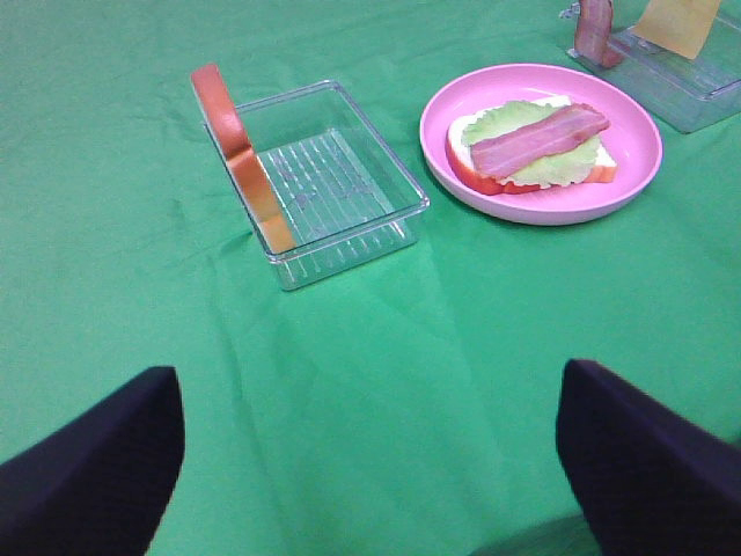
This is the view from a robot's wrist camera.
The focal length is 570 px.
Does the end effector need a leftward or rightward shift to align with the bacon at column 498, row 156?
right

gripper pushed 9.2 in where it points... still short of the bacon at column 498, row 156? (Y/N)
Y

